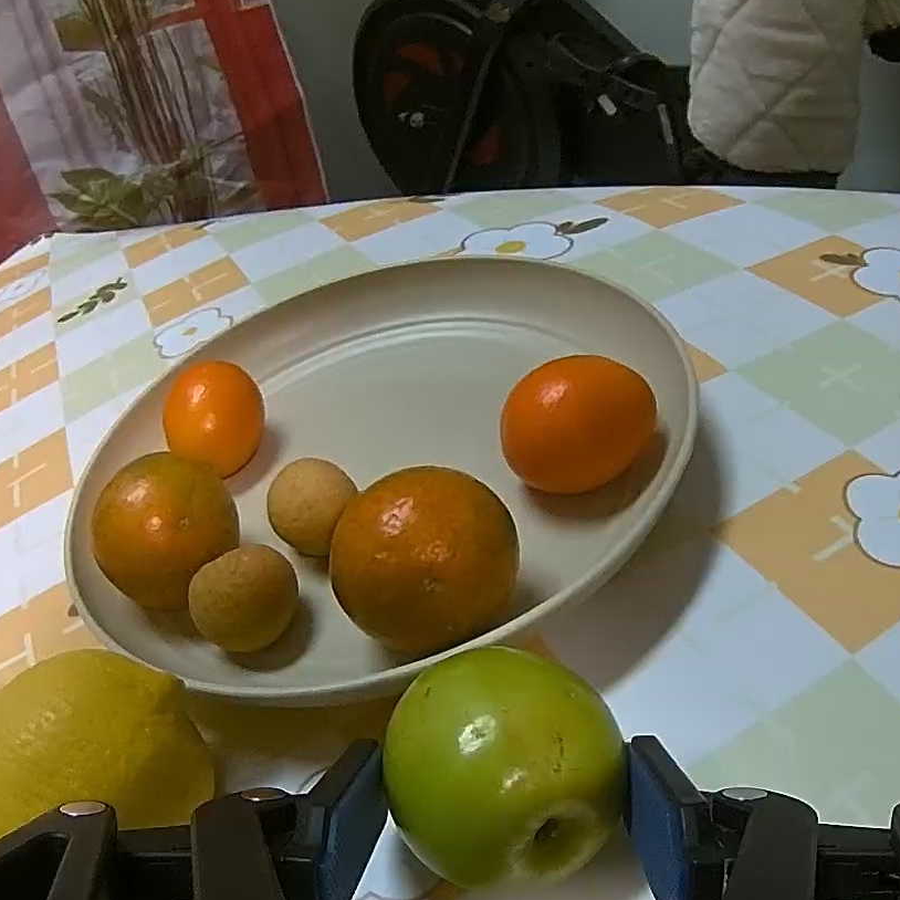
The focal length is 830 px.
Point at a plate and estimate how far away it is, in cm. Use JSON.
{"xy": [433, 323], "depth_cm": 30.3}
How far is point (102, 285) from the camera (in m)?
0.449
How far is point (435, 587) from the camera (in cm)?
18.3
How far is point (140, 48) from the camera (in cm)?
82.3
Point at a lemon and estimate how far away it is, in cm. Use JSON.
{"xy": [85, 749], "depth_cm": 14.8}
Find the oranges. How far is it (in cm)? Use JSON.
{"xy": [425, 555], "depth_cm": 18.2}
